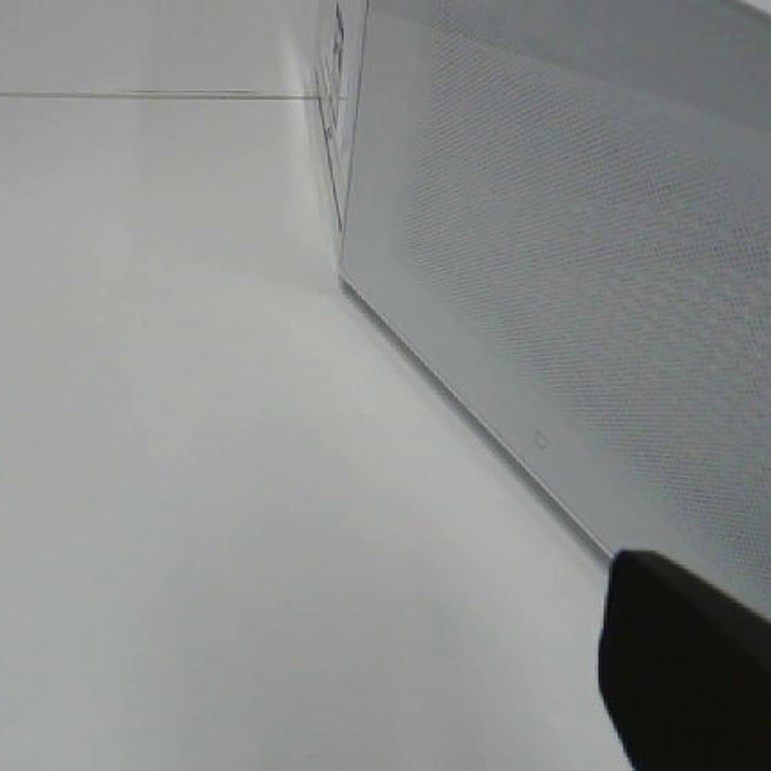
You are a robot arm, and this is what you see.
If you want to line up with the microwave at column 597, row 196, is it a left or a right move? -> right
The microwave at column 597, row 196 — how far ahead of the fingertips along the approach axis? Roughly is fine. -> 238 mm
